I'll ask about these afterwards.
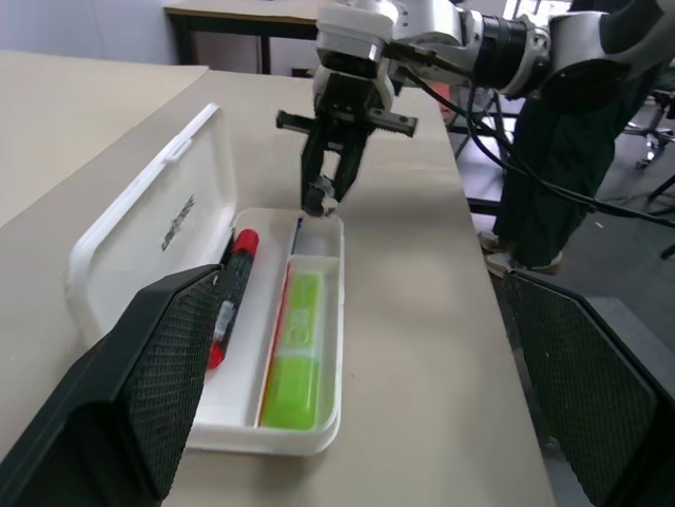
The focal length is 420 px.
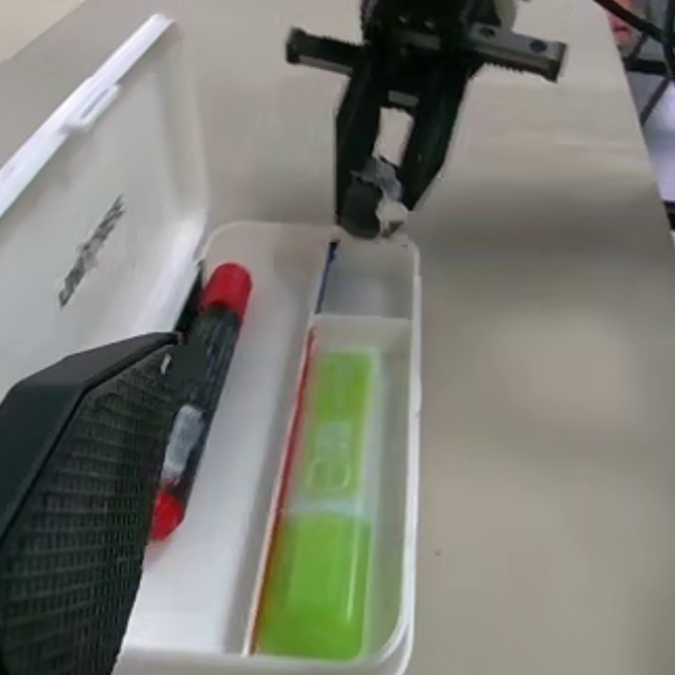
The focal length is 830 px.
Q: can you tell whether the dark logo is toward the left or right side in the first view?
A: left
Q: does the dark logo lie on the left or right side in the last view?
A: left
